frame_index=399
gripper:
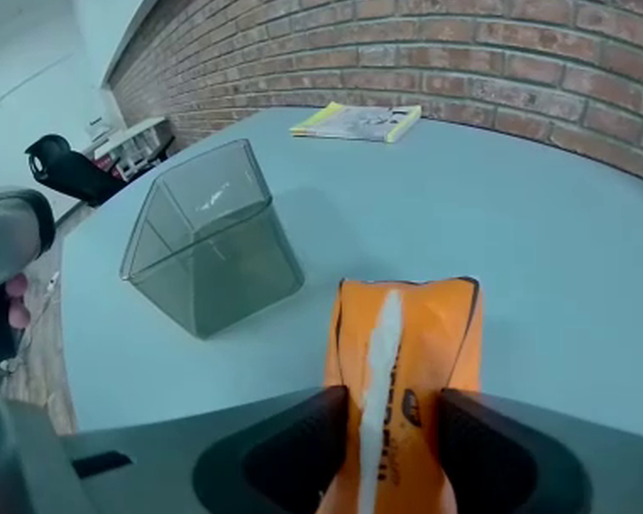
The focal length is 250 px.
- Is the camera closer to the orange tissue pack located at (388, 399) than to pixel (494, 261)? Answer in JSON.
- {"result": true}
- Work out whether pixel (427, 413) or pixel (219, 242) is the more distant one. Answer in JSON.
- {"result": "pixel (219, 242)"}
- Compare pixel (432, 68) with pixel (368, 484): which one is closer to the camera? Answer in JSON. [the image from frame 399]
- {"result": "pixel (368, 484)"}
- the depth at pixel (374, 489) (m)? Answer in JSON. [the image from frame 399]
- {"result_m": 0.075}
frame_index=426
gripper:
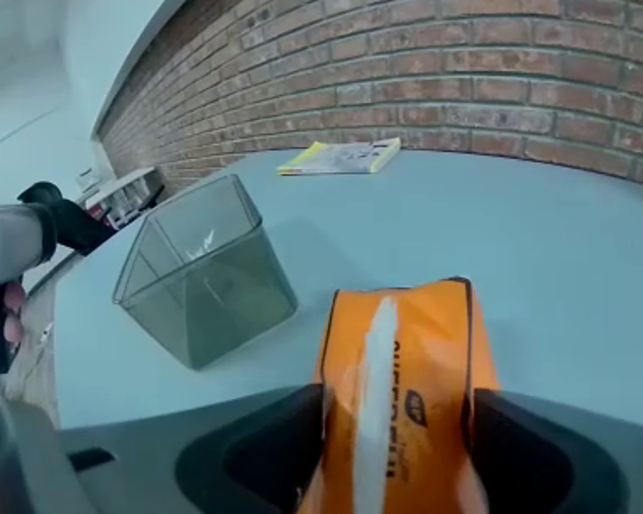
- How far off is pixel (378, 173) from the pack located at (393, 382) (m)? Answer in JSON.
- {"result_m": 0.476}
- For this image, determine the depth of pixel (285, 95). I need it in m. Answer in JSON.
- {"result_m": 0.764}
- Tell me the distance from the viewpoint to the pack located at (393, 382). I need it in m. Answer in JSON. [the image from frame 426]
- {"result_m": 0.086}
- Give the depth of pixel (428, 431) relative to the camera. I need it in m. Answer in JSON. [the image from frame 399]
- {"result_m": 0.083}
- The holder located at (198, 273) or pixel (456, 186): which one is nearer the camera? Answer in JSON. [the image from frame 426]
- {"result": "holder located at (198, 273)"}
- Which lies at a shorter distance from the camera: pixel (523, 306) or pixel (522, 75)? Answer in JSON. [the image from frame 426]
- {"result": "pixel (523, 306)"}
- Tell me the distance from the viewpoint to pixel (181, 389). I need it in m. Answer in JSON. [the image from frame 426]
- {"result_m": 0.225}
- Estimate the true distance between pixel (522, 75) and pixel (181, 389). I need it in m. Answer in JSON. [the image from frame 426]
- {"result_m": 0.704}
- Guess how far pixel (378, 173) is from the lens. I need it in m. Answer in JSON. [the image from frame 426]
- {"result_m": 0.500}
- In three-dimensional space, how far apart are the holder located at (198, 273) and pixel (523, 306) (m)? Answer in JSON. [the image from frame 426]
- {"result_m": 0.271}
